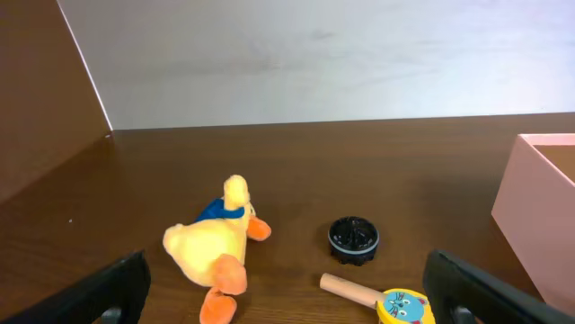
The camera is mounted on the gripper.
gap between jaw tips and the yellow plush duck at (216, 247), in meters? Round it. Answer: Around 0.19m.
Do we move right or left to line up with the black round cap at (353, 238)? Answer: Right.
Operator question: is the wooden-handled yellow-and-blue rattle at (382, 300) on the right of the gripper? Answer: Yes.
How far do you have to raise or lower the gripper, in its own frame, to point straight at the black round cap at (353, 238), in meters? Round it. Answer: Down 0.13m.
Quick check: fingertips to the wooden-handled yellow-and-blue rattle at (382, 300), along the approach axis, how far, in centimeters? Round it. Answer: Around 10cm.
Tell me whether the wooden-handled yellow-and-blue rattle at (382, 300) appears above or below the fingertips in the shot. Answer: Below.
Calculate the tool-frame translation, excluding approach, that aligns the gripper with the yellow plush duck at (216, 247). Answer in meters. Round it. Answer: Left 0.07m, then down 0.12m.
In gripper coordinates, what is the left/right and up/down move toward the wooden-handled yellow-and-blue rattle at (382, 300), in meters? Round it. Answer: Right 0.08m, then down 0.14m.
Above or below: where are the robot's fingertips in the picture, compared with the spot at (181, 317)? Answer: Above.
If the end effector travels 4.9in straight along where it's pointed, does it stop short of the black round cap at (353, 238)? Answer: Yes.
